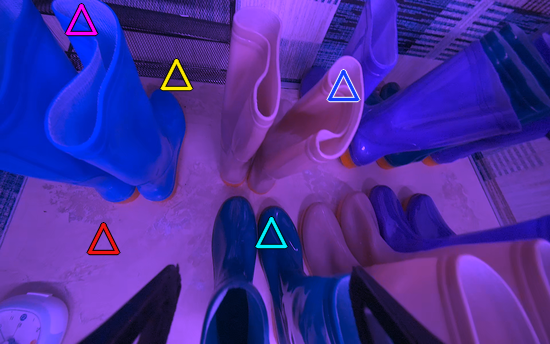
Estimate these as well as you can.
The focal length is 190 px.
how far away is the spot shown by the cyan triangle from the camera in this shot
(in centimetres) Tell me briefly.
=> About 36.3 cm from the camera.
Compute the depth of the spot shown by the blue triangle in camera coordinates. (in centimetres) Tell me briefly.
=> 22.8 cm, roughly.
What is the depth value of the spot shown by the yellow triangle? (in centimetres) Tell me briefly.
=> That's 49.5 cm.
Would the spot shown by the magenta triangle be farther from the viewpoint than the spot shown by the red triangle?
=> no
